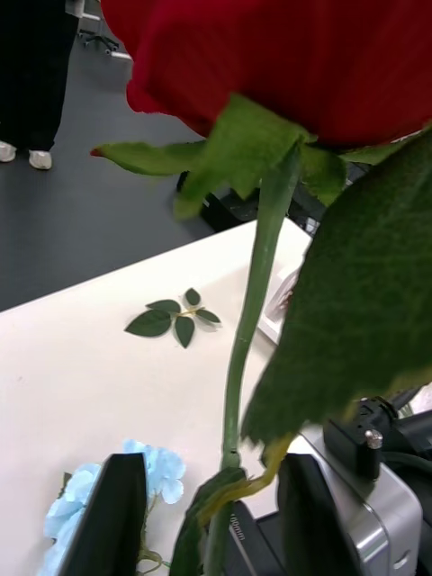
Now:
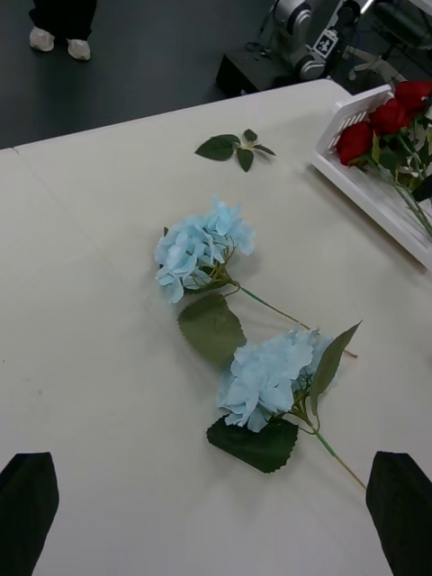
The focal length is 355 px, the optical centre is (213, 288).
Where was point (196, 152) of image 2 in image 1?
[126, 330]
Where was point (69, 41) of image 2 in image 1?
[31, 152]
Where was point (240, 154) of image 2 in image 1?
[179, 324]
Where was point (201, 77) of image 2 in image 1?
[162, 184]
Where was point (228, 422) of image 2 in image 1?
out of view
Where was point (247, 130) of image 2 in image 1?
[190, 290]
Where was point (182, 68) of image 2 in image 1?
[143, 175]
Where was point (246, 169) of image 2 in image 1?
[185, 344]
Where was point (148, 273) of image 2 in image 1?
[36, 546]
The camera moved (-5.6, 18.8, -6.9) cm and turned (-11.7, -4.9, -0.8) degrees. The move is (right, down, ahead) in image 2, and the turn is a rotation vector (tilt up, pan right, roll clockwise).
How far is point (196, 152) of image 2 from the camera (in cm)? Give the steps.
Same point in image 1: (126, 330)
Lens distortion: small
Without the rotation = (126, 330) rotated by (11.7, 4.9, 0.8) degrees = (158, 256)
Disparity in y = 256 − 152 = 104 px
Pixels from centre = 256 − 288 = -32 px
Depth = (focal length × move down − pixels from centre × move ahead) / disparity = (355 × 18.8 − (-32) × (-6.9)) / 104 = (6674 − 220.8) / 104 = 6453.2 / 104 = 62.0 cm
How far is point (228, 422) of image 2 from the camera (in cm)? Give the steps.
Same point in image 1: out of view, so can't triangulate
Depth ≈ 36.2 cm
